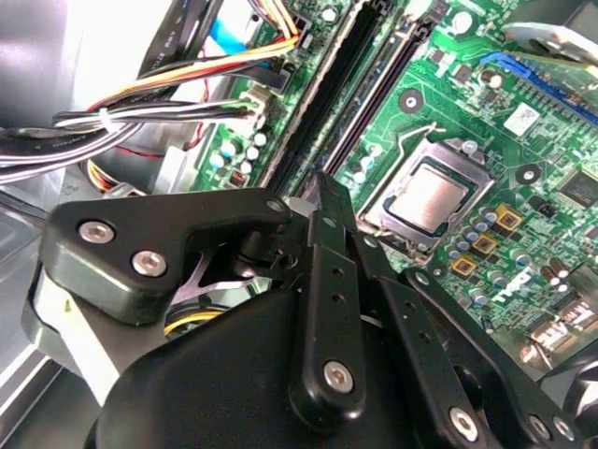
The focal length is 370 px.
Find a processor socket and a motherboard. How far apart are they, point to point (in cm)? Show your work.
Processor socket: at (426, 194), depth ≈ 19.9 cm
Motherboard: at (449, 109), depth ≈ 18.1 cm
Offset across the image ≈ 4.1 cm
Depth offset = 19.9 − 18.1 = 1.8 cm
Total distance = √(offset across the image² + depth offset²) = √(4.1² + 1.8²) = 4.5 cm
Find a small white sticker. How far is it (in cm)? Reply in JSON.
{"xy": [526, 116], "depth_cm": 17.9}
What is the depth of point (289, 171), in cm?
19.9
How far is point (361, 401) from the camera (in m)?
0.06
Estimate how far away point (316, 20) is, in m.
0.17
